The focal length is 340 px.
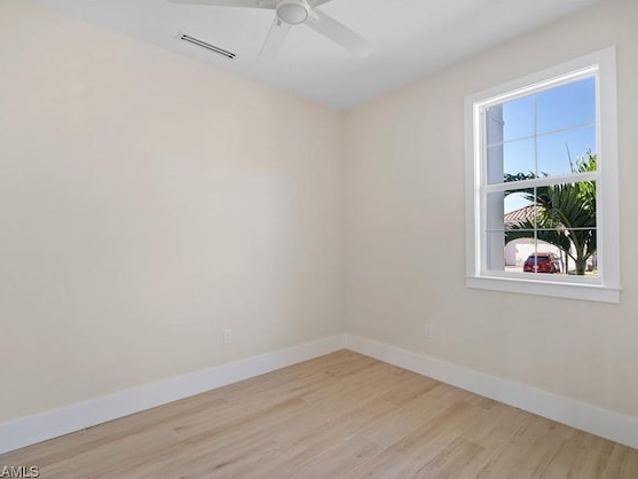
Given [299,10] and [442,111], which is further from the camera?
[442,111]

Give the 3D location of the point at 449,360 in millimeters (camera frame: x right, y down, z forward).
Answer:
(1153, 1064, 2939)

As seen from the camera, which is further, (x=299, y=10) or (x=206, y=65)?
(x=206, y=65)

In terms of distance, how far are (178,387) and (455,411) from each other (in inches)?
84.9

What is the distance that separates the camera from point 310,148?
12.2ft

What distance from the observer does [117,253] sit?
8.19ft

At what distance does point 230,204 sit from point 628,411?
3.22 m

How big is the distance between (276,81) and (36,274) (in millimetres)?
2471

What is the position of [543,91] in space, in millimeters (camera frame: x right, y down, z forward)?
(1692, -1116, 2504)

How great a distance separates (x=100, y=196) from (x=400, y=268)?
2626mm

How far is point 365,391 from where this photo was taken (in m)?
2.82

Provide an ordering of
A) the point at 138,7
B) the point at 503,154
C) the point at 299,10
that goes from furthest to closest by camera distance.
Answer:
the point at 503,154
the point at 138,7
the point at 299,10

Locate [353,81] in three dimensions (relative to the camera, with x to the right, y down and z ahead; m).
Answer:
(0.33, -1.51, 3.24)

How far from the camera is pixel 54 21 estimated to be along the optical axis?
2.27 metres

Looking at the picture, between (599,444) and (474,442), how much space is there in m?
0.75

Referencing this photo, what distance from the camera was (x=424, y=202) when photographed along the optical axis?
10.4ft

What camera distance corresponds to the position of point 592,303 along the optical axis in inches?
85.3

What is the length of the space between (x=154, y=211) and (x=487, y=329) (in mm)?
2821

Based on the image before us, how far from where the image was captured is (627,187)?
6.69ft

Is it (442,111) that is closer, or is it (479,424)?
(479,424)

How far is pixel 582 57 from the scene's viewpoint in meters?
2.21

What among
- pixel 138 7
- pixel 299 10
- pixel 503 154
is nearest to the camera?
pixel 299 10

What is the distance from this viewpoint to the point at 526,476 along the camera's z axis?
178cm
